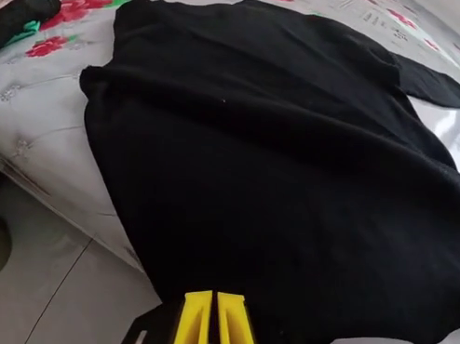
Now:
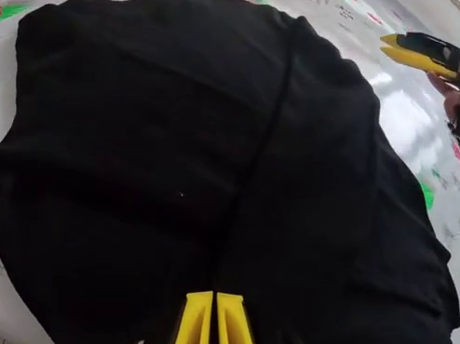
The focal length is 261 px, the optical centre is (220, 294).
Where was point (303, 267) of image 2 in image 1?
[326, 170]
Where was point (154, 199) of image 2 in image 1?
[211, 103]
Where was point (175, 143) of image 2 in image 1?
[234, 81]
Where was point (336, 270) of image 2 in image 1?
[359, 183]
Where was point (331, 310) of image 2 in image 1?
[351, 212]
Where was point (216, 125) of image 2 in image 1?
[267, 77]
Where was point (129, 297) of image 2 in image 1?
[178, 152]
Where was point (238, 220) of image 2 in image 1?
[273, 128]
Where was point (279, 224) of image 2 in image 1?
[308, 138]
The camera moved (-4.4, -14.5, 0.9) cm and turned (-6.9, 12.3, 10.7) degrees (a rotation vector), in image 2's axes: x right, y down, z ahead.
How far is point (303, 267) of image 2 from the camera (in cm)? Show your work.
In image 1: (326, 170)
Lens distortion: too large to triangulate
Depth by eye ≈ 22.7 cm
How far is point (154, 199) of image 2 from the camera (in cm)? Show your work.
In image 1: (211, 103)
Lens distortion: too large to triangulate
Depth by eye ≈ 18.7 cm
